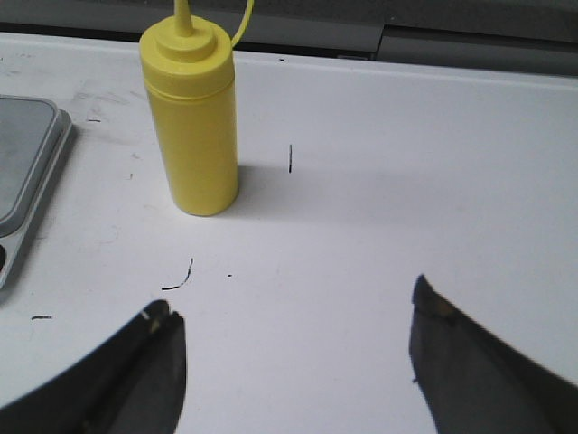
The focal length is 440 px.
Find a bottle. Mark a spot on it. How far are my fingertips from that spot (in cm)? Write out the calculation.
Where the fingertips would meet: at (297, 328), depth ≈ 11.7 cm
Bottle: at (185, 50), depth ≈ 27.7 cm
Ahead = object depth − fingertip depth = 27.7 − 11.7 = 16.0 cm
Right of the fingertips ≈ -6.5 cm
Down from the fingertips ≈ -12.9 cm
Total distance = √(ahead² + right² + down²) = √(16.0² + (-6.5)² + (-12.9)²) = 21.6 cm
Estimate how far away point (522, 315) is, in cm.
38.2
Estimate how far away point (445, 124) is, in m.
0.509
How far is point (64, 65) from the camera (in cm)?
51.0
